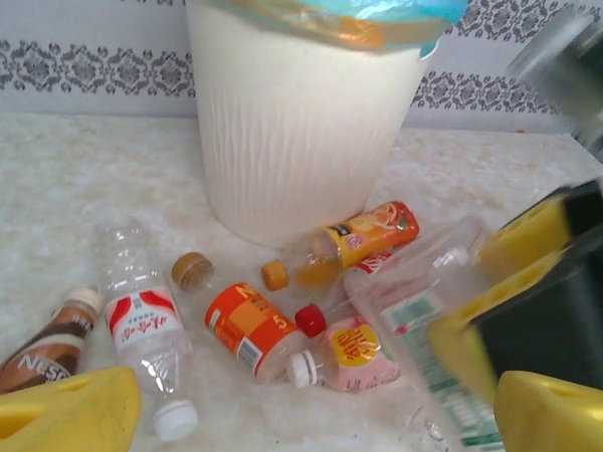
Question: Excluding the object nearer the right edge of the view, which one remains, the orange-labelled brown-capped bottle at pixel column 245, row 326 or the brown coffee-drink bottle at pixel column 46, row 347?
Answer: the brown coffee-drink bottle

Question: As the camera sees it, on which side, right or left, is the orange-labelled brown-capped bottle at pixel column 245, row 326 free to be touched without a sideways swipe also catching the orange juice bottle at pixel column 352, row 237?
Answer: left

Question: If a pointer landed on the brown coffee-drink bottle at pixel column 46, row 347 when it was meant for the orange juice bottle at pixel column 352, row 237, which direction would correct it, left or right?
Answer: right

